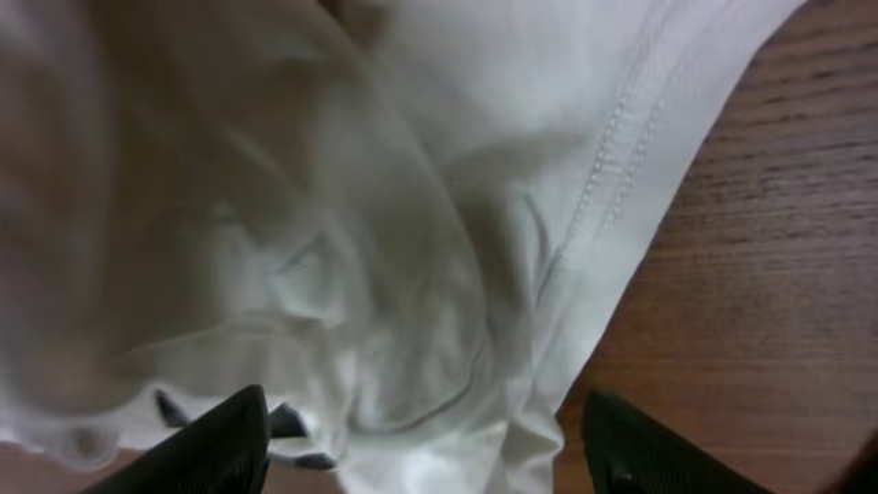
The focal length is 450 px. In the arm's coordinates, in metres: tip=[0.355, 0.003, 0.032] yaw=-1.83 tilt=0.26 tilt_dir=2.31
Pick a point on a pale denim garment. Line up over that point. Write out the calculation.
Pale denim garment: pixel (336, 194)
Where the gripper would land: (450, 312)
Error right in the picture ≈ -0.027 m
Error up in the picture ≈ 0.033 m
Picture right, in the arm's axes = (cos(yaw), sin(yaw)) = (cos(-1.83), sin(-1.83)) = (-0.256, -0.967)
Picture up, in the arm's axes = (-sin(yaw), cos(yaw)) = (0.967, -0.256)
Move = error right × picture right + error up × picture up = -0.027 × (-0.256, -0.967) + 0.033 × (0.967, -0.256) = (0.039, 0.018) m
New position = tip + move = (0.355, 0.003) + (0.039, 0.018) = (0.394, 0.021) m
Length of the move = √(0.039² + 0.018²) = 0.043 m
Already lined up (within 0.02 m)? 0.043 ≥ 0.02, so no
